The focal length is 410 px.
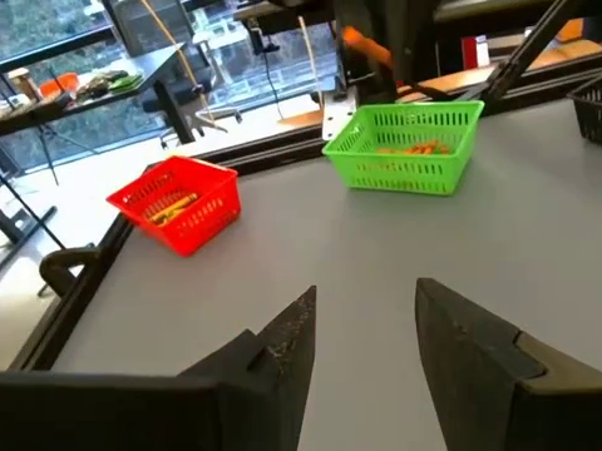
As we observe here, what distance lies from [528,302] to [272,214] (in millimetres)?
290

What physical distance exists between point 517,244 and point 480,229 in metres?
0.036

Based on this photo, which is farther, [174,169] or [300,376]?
[174,169]

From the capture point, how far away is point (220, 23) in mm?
2951

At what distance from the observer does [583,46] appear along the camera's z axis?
603 millimetres

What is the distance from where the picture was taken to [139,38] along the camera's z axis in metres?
2.975

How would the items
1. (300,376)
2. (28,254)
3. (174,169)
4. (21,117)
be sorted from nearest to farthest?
1. (300,376)
2. (174,169)
3. (21,117)
4. (28,254)

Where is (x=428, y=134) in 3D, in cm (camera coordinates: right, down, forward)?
(15.5, -11.1, 48.8)

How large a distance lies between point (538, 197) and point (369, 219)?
16.5cm

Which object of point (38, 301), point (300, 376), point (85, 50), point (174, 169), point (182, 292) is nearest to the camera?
point (300, 376)

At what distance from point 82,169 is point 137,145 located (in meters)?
0.480

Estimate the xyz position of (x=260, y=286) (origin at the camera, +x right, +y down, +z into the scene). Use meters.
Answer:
(-0.039, 0.059, 0.396)

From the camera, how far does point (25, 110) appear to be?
5.929ft

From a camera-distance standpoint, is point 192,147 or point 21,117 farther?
point 21,117

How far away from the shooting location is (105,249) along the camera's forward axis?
0.511 metres

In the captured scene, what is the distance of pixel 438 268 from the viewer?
1.133 feet

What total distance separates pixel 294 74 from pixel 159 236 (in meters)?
2.940

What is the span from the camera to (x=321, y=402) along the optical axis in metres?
0.282

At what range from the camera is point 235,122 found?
3.057m

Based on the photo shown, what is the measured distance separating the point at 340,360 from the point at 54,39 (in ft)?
11.608

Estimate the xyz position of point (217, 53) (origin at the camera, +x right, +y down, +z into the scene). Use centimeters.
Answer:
(-62.4, -129.6, 308.4)

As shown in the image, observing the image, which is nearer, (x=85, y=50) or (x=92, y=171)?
(x=85, y=50)

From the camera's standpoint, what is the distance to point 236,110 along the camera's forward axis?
121.34 inches
